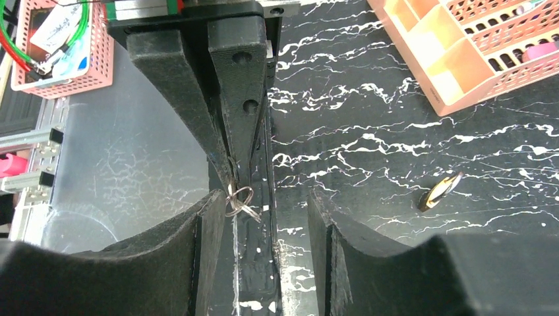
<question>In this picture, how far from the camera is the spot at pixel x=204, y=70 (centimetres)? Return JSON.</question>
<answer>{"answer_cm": 13.4}</answer>
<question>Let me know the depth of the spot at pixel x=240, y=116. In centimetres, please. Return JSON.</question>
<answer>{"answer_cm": 14.8}</answer>
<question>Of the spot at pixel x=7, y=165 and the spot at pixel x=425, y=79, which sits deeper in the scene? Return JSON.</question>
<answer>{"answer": "spot at pixel x=7, y=165"}</answer>
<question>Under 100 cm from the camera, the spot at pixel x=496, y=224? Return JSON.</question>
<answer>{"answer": true}</answer>
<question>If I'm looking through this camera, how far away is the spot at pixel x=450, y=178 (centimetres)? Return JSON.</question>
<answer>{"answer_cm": 45.8}</answer>
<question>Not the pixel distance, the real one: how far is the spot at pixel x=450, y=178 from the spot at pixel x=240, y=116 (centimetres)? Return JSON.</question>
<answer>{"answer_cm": 43.2}</answer>
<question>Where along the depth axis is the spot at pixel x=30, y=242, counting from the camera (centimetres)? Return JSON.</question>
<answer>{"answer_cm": 61.3}</answer>
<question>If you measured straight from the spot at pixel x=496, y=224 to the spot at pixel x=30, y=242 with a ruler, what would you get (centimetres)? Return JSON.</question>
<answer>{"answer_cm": 90.0}</answer>
